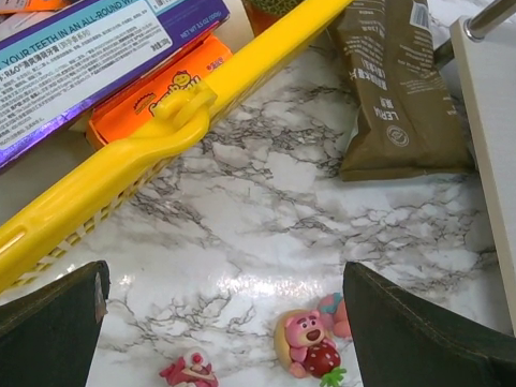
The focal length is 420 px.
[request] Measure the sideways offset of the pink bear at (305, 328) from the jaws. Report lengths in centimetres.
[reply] right: 6.3
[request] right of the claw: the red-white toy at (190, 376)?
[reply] No
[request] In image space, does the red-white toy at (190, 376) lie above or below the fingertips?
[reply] Below
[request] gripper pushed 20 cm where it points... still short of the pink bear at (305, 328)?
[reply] No
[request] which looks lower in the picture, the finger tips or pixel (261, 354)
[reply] Pixel (261, 354)
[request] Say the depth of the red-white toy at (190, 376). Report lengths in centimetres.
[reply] 32.7
